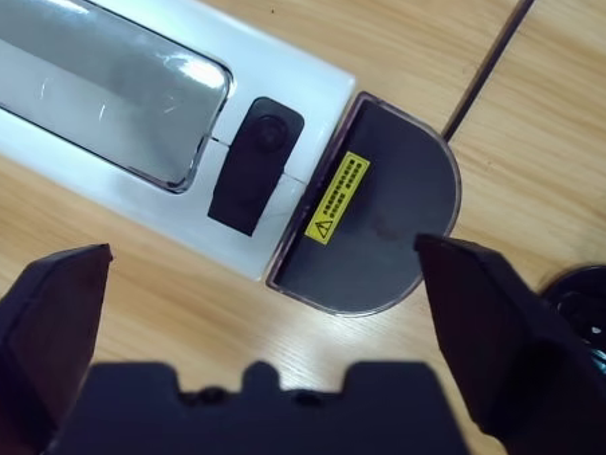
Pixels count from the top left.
Question: Measured against the grey tank lid, does the black button sit left or right in the frame?
Answer: Left.

Question: If the fingers spread to 39mm, is the black button narrow enough for them? (Y/N)
Answer: Y.

